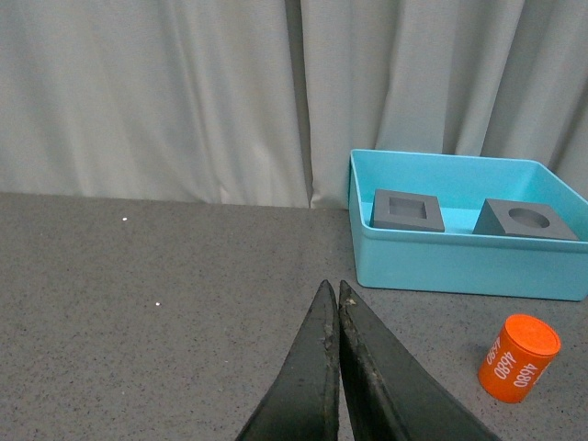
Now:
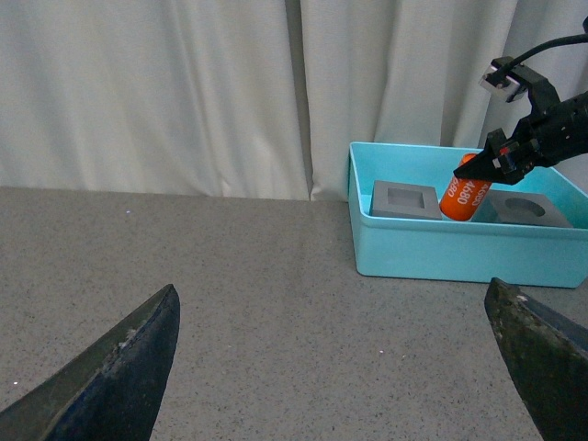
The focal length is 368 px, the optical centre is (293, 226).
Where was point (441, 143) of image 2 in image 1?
[443, 151]
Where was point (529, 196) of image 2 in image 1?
[533, 206]
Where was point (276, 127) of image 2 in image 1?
[275, 133]
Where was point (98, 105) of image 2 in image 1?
[95, 110]
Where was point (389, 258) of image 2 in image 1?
[390, 270]
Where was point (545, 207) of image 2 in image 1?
[550, 218]
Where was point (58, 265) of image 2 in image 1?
[52, 274]
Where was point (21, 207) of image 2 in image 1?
[16, 213]
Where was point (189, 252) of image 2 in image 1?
[186, 261]
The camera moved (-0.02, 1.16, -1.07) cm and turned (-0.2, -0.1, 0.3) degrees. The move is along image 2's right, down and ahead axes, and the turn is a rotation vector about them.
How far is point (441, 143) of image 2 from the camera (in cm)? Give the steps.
Match in image 1: (443, 151)
Lens distortion: small
With the camera's turn undone = (443, 151) rotated by (0.2, 0.1, -0.3) degrees = (443, 149)
Disparity in y = 149 - 143 = 6 px, too small to triangulate
Depth by eye ≈ 64.3 cm
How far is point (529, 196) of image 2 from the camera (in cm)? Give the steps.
Match in image 1: (533, 206)
Lens distortion: small
With the camera's turn undone = (533, 206) rotated by (0.2, 0.1, -0.3) degrees = (534, 203)
Disparity in y = 203 - 196 = 7 px, too small to triangulate
Depth by eye ≈ 53.9 cm
